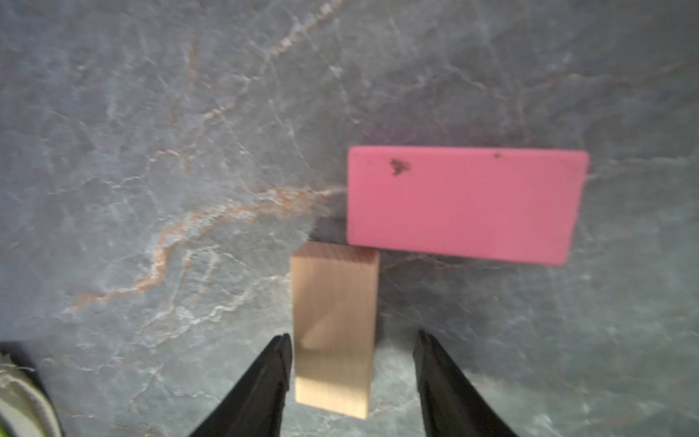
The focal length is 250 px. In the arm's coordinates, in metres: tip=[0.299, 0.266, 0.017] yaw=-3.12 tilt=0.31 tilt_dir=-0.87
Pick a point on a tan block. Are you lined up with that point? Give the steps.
Tan block: pixel (333, 329)
Where the gripper would land: (351, 353)
Offset right in the picture ≈ -0.005 m
Offset up in the picture ≈ 0.016 m
Picture right, in the arm's axes = (cos(yaw), sin(yaw)) = (cos(-3.12), sin(-3.12)) = (-1.000, -0.022)
Picture up, in the arm's axes = (-sin(yaw), cos(yaw)) = (0.022, -1.000)
Move = offset right × picture right + offset up × picture up = -0.005 × (-1.000, -0.022) + 0.016 × (0.022, -1.000) = (0.005, -0.016) m
Goal = tip + move = (0.299, 0.266) + (0.005, -0.016) = (0.304, 0.250) m
Length of the move = √(0.005² + (-0.016)²) = 0.017 m
Lined up (within 0.02 m)? 0.017 < 0.02, so yes
